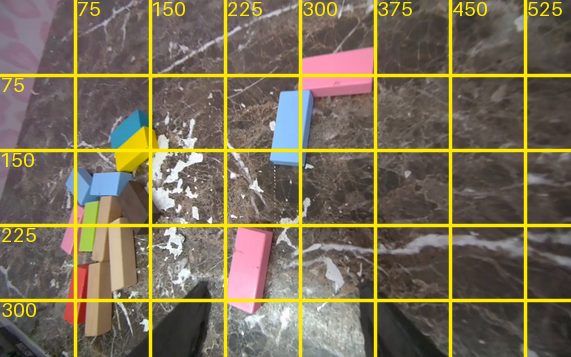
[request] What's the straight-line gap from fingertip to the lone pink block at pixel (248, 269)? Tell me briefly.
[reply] roughly 8.1 cm
